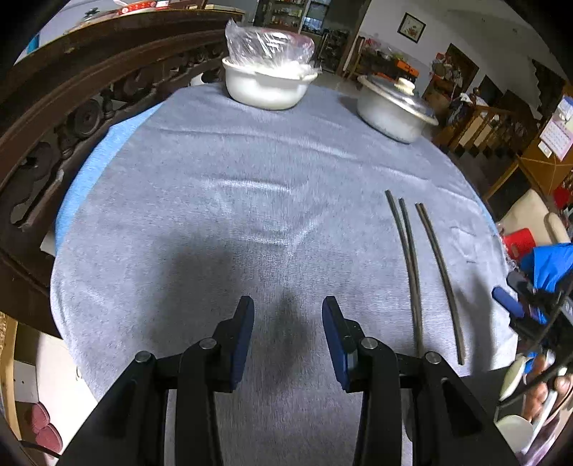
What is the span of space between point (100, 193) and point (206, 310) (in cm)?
18.6

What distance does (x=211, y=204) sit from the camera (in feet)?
0.683

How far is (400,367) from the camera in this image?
6.7 cm

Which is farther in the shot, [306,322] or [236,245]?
[236,245]

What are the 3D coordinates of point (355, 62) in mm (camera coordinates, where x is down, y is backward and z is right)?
(-3406, -2878, 1283)

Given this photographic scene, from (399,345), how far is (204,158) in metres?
0.297

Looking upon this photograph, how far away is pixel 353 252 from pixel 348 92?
334.2 centimetres

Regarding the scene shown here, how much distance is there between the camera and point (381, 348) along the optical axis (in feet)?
0.237

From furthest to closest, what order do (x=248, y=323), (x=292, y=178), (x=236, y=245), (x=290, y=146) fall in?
(x=290, y=146)
(x=292, y=178)
(x=236, y=245)
(x=248, y=323)

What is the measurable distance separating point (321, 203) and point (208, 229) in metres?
0.127

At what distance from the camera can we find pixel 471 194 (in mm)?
427

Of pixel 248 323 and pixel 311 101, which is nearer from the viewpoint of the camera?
pixel 248 323

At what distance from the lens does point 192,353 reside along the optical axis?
6.9 cm

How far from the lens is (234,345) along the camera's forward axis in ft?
0.256

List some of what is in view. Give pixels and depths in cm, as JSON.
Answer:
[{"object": "grey-clothed bench", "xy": [250, 172], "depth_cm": 24.4}, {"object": "plastic-wrapped white bowl", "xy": [266, 85], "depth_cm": 29.2}, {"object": "lidded pot", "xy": [394, 110], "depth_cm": 35.7}]

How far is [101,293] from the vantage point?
0.134 metres

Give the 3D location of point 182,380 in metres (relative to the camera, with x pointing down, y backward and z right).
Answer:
(0.043, -0.056, -0.033)

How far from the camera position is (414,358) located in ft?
0.231
